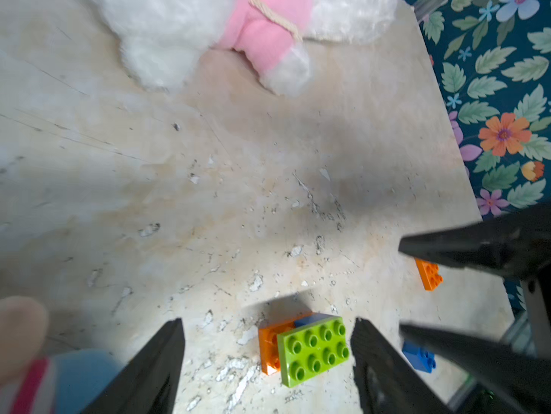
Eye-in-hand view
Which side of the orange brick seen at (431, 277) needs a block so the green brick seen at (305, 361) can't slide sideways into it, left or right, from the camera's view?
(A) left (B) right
A
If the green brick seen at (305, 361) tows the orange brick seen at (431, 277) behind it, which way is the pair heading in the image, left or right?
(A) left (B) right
A
